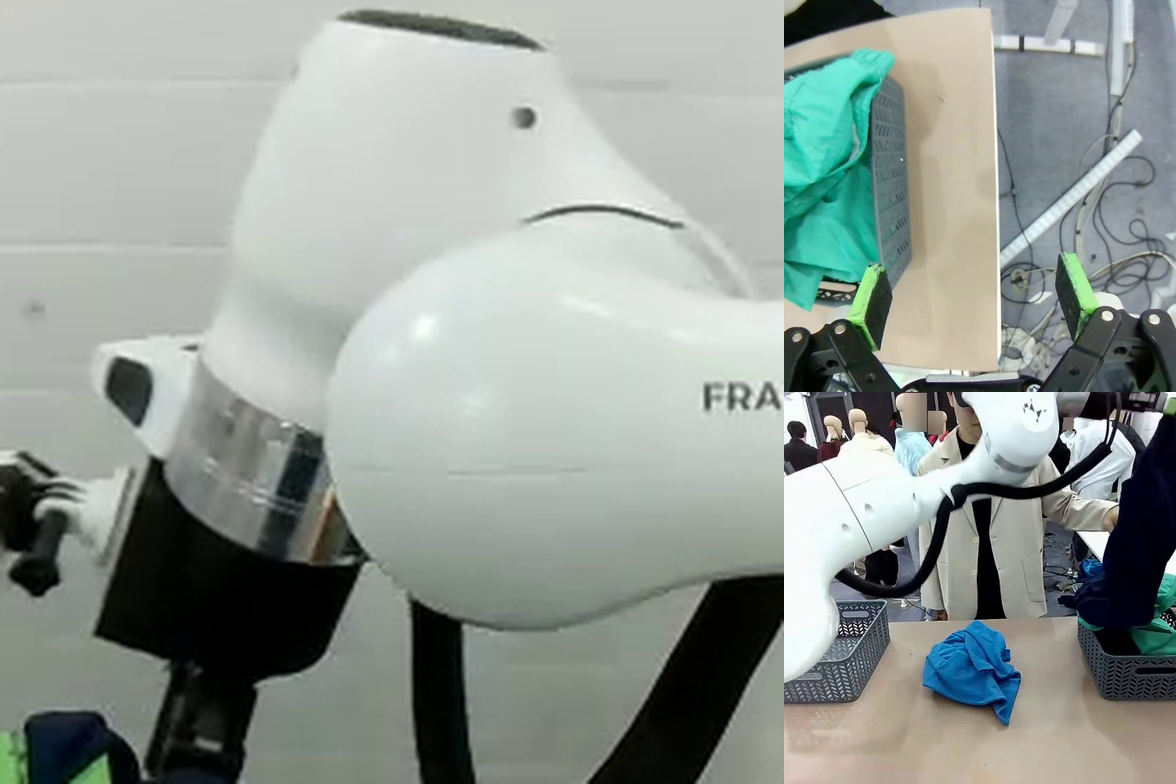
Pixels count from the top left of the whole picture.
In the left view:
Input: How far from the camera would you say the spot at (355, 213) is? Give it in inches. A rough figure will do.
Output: About 14 inches.
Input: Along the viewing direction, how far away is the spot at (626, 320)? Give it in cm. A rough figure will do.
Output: About 27 centimeters.
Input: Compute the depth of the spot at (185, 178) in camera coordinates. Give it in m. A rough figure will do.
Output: About 1.40 meters.
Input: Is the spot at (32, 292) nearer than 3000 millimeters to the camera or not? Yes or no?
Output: Yes.
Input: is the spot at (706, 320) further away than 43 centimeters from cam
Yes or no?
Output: No.
